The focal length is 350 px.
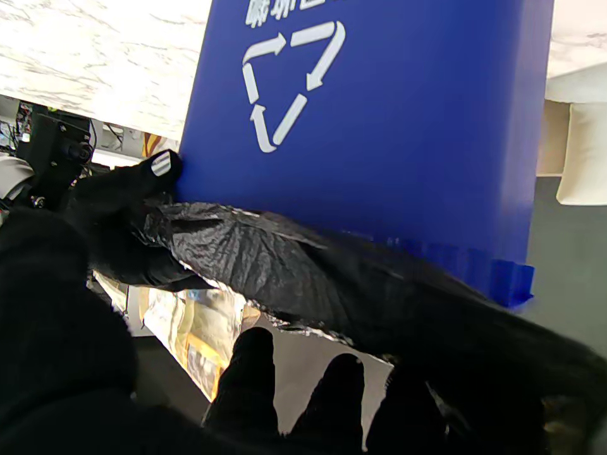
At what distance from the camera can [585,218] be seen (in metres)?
0.465

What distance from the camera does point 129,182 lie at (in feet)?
0.772

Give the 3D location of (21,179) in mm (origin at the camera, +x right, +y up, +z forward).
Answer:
(-210, 36, 264)

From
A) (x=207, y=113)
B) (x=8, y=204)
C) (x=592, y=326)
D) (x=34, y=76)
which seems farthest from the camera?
(x=34, y=76)

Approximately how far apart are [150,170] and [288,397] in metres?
0.816

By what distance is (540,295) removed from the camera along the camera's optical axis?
48.8cm

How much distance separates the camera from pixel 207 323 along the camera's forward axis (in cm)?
176.4

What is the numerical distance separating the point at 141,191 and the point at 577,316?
1.804 ft

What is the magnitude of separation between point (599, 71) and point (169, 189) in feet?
1.731

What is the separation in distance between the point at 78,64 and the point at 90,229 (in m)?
0.462

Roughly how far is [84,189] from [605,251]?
1.930 ft

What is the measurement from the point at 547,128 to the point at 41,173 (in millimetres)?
631

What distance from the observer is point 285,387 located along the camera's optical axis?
91.0cm

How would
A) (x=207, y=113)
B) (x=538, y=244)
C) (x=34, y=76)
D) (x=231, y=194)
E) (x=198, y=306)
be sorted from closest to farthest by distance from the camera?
1. (x=231, y=194)
2. (x=207, y=113)
3. (x=538, y=244)
4. (x=34, y=76)
5. (x=198, y=306)

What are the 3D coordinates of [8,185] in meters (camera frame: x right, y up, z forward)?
(-0.214, 0.030, 0.257)

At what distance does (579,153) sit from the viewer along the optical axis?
0.480 metres

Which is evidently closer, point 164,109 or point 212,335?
point 164,109

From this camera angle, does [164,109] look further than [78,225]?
Yes

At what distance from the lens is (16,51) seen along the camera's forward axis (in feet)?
1.808

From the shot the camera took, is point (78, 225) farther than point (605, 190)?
No

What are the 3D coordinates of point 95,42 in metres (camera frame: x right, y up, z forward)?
(-0.285, 0.253, 0.491)

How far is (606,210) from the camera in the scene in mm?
450

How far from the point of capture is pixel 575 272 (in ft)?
1.518
